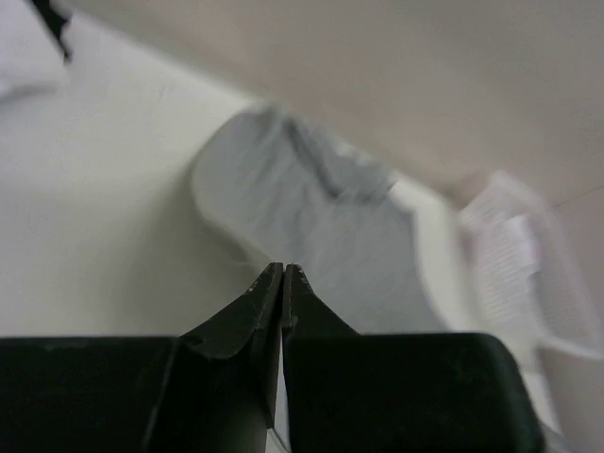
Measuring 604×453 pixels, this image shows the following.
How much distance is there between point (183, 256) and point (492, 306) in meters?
0.582

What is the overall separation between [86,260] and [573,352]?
2.586 feet

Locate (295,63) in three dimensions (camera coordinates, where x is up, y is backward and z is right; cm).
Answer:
(25.4, -55.3, 0.1)

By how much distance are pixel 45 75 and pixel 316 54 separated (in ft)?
1.133

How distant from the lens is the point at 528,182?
0.779 meters

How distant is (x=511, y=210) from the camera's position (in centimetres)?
82.4

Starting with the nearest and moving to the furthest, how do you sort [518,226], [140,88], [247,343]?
[247,343]
[140,88]
[518,226]

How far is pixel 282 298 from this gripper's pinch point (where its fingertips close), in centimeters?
3.9

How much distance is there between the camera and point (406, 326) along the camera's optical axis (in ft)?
1.828

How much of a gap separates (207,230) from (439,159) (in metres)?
0.507

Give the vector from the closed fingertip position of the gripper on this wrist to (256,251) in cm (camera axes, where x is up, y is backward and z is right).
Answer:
(-0.8, -30.9, -4.3)

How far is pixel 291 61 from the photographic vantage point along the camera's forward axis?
55.0cm

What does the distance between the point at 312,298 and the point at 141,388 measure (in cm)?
7.5

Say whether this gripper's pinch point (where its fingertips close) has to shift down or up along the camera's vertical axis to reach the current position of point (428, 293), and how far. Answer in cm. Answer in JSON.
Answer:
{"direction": "down", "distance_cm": 8.7}

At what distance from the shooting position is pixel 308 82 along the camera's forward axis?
0.581m

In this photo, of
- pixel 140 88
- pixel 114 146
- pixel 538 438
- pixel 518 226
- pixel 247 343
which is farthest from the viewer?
pixel 518 226

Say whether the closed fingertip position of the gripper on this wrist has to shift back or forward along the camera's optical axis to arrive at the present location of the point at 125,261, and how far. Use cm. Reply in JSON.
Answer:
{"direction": "forward", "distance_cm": 21.6}

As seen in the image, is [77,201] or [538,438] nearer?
[538,438]

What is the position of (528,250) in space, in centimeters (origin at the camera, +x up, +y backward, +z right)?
(-4.2, -81.1, 51.9)

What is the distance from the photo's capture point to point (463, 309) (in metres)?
0.660

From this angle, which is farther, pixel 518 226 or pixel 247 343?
pixel 518 226

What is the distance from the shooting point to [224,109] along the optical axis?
0.529 meters

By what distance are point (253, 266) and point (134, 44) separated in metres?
0.337

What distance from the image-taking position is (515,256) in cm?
77.9

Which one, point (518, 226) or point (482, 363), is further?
point (518, 226)

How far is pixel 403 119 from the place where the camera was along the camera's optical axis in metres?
0.639

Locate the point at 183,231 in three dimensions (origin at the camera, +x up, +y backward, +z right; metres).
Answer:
(0.000, -0.415, -0.126)
